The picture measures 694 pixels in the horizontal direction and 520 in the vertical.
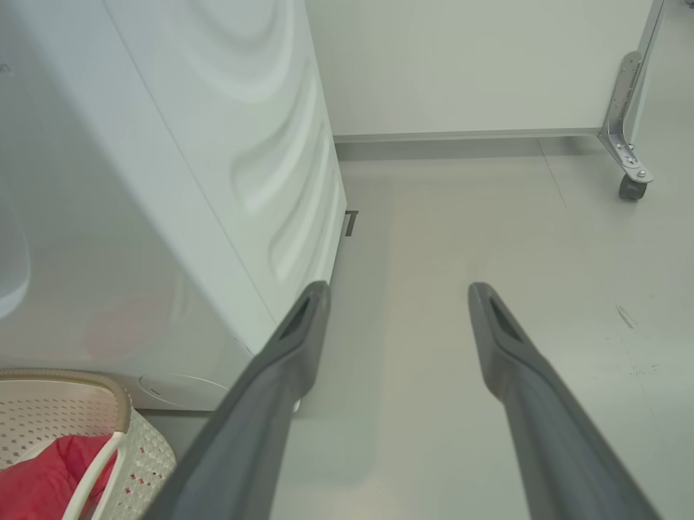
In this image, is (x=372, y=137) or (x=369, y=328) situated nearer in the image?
(x=369, y=328)

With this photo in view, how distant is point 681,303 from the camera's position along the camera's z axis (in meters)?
0.506

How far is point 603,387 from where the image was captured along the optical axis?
17.21 inches

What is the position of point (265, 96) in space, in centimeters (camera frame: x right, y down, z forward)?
(-9.1, -18.5, 42.1)

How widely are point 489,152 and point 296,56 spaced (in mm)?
592

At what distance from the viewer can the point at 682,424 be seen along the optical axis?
38.2 cm

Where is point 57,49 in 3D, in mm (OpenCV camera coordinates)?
(-139, -101, 183)

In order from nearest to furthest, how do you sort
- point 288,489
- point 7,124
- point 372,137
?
point 7,124
point 288,489
point 372,137

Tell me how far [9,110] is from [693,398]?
0.722 meters

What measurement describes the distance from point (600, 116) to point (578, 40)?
0.590ft

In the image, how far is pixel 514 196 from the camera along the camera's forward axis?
2.524 ft

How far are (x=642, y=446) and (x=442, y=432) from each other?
0.248 m

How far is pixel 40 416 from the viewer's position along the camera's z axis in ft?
1.570

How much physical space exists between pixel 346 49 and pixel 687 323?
0.801 m

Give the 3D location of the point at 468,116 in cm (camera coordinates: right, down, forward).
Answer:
(27.7, -33.0, 80.5)

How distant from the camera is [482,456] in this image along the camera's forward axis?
15.98 inches

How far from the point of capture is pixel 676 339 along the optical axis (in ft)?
1.525

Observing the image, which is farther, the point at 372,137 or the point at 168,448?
the point at 372,137

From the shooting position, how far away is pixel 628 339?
0.481 m

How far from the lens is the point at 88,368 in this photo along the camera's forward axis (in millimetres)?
414

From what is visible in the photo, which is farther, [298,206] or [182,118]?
[298,206]

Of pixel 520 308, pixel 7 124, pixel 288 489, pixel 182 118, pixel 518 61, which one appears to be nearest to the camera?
pixel 7 124

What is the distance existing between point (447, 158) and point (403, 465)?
0.759m
